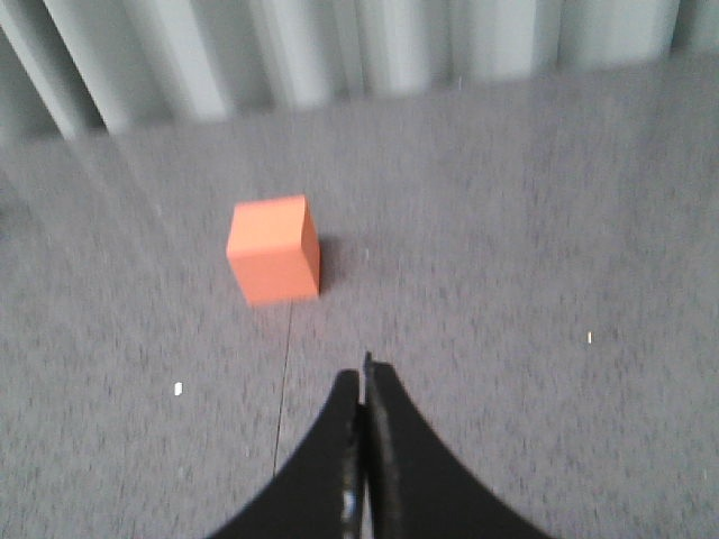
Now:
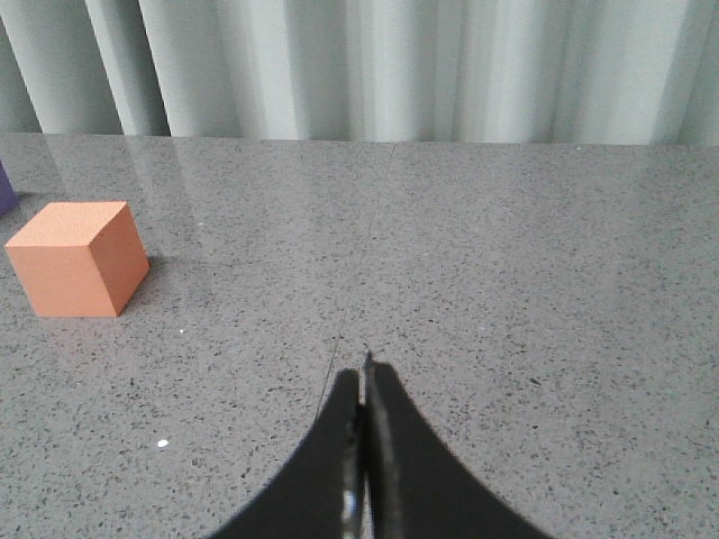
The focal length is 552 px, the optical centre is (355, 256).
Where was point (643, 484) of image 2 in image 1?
[516, 351]
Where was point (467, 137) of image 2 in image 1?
[377, 81]
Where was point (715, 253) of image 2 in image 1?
[576, 162]
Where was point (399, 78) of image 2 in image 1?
[305, 40]
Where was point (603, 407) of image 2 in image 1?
[490, 302]
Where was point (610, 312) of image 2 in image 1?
[496, 228]
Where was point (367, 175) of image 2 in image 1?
[294, 137]
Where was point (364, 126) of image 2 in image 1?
[283, 86]
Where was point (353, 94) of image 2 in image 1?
[267, 59]
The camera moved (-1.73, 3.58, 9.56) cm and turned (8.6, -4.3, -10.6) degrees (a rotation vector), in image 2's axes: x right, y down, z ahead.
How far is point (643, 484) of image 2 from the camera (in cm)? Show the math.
In image 1: (516, 351)
Lens distortion: small
Without the rotation = (516, 351) rotated by (-8.6, 4.3, 10.6) degrees = (540, 477)
Disparity in x = 540 − 643 = -103 px
Pixels from centre = 540 − 355 = 185 px
Depth = (focal length × move right − pixels from centre × move ahead) / disparity = (552 × (-1.73) − 185 × 9.56) / (-103) = (-954.96 − 1768.6) / (-103) = -2723.56 / (-103) = 26.4 cm
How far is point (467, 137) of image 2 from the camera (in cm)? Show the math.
In image 1: (377, 81)
Lens distortion: small
Without the rotation = (377, 81) rotated by (-8.6, 4.3, 10.6) degrees = (441, 178)
Disparity in y = 178 − 137 = 41 px
Pixels from centre = 178 − 256 = -78 px
Depth = (focal length × move down − pixels from centre × move ahead) / disparity = (552 × 3.58 − (-78) × 9.56) / 41 = (1976.16 − (-745.68)) / 41 = 2721.84 / 41 = 66.4 cm
